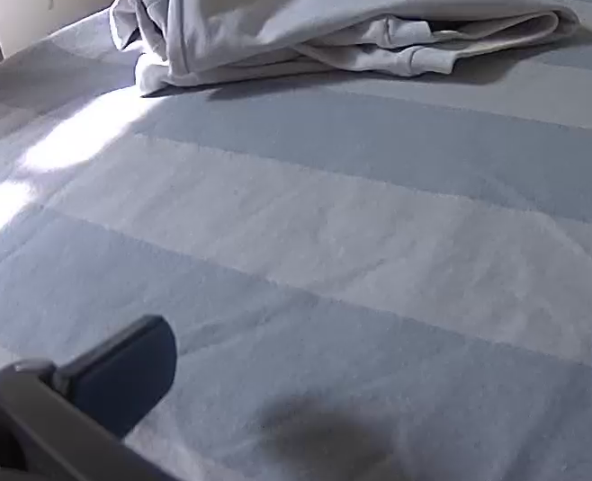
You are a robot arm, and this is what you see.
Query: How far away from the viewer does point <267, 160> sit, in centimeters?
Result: approximately 25.5 cm
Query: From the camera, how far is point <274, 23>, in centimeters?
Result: approximately 30.5 cm
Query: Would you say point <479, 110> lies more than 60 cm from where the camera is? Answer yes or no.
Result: no
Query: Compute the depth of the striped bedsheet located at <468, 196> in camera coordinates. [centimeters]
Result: approximately 22.1 cm
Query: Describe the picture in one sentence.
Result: A folded pale garment lies on a striped cloth surface with bright patches of light at the left, and part of a dark gripper shows at the lower left.
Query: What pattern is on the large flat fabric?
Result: It has wide stripes alternating between blue-grey and a paler grey.
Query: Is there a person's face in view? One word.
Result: No
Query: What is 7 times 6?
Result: 7 times 6 is 42.
